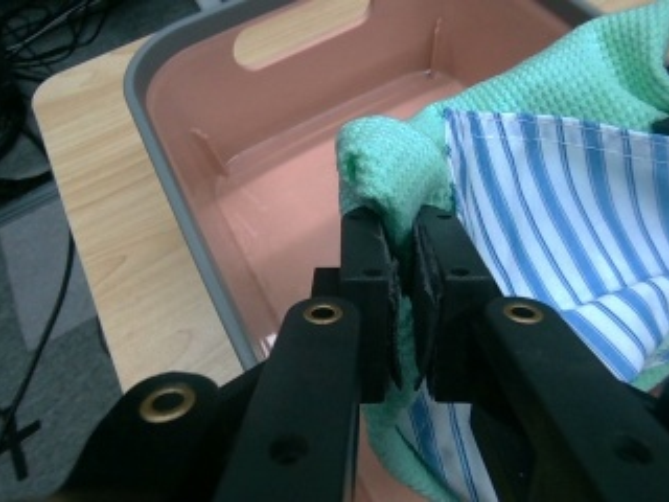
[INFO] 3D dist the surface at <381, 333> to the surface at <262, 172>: 21 cm.
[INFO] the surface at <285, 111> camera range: 28 cm.
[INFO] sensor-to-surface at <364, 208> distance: 11 cm.
